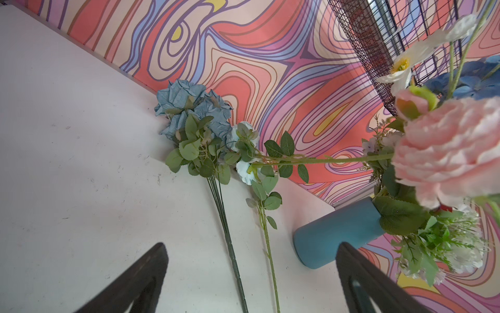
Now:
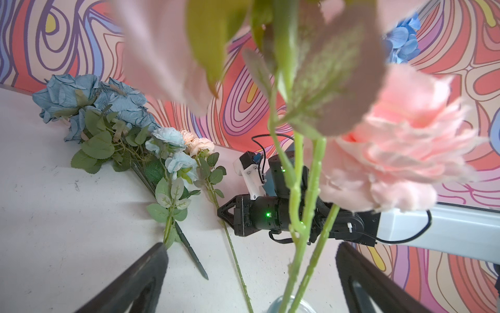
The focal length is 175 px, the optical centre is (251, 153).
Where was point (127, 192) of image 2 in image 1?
[194, 198]
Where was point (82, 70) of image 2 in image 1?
[185, 74]
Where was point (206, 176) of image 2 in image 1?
[260, 199]
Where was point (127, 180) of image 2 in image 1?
[198, 187]
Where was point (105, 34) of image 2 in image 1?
[213, 48]
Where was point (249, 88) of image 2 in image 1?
[320, 122]
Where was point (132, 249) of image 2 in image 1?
[189, 261]
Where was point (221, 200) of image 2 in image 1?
[272, 231]
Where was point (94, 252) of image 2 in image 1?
hidden
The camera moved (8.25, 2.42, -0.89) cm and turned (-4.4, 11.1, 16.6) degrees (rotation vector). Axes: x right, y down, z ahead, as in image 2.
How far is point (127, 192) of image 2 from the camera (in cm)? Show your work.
Match in image 1: (194, 198)
Lens distortion: small
Without the rotation = (194, 198) rotated by (4.4, -11.1, -16.6) degrees = (170, 207)
Disparity in x = 170 - 127 = 43 px
Pixels from centre = 170 - 251 = -81 px
Depth = (focal length × move right - pixels from centre × move ahead) / disparity = (175 × 8.25 - (-81) × (-0.89)) / 43 = (1443.75 - 72.09) / 43 = 1371.66 / 43 = 31.9 cm
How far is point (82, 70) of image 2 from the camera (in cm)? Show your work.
Match in image 1: (185, 74)
Lens distortion: small, but non-square pixels can throw off triangulation
Estimated depth ≈ 39.1 cm
